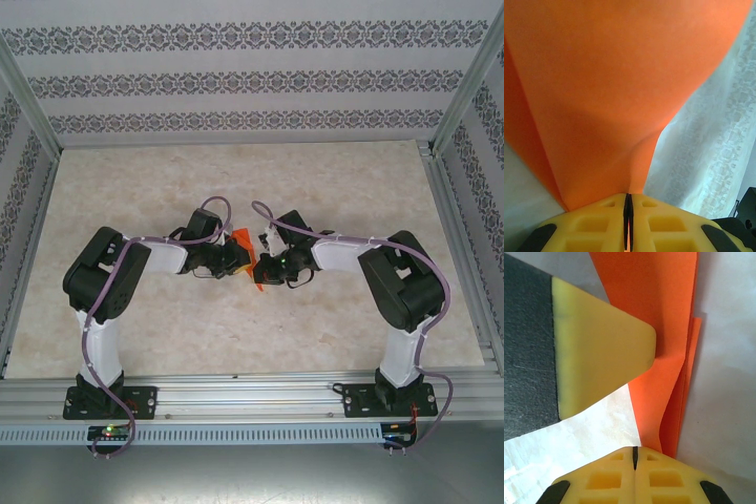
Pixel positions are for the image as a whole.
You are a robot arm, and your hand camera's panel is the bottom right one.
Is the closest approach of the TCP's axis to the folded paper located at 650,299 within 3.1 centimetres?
No.
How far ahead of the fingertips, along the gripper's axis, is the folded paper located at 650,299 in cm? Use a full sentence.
Looking down the gripper's axis, the fingertips are behind the folded paper located at 650,299 by 1.8 centimetres.
